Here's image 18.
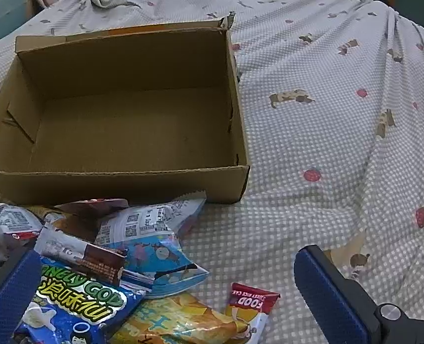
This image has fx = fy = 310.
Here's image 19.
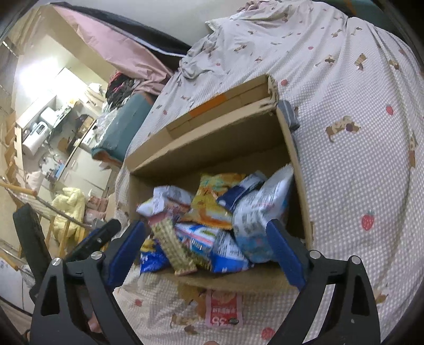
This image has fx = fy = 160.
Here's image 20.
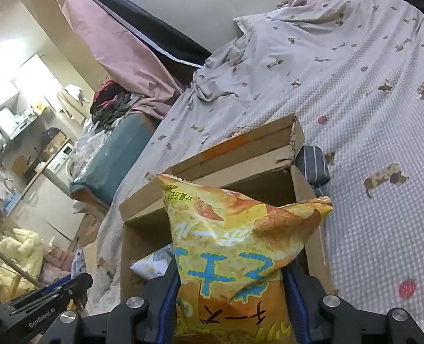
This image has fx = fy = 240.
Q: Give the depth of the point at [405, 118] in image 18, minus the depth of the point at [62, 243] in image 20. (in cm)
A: -172.1 centimetres
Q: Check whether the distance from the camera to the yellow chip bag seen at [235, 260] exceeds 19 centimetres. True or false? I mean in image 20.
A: False
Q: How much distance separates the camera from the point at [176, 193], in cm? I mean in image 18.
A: About 29.0 centimetres
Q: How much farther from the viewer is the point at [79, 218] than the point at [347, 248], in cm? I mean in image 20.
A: About 224.1 centimetres
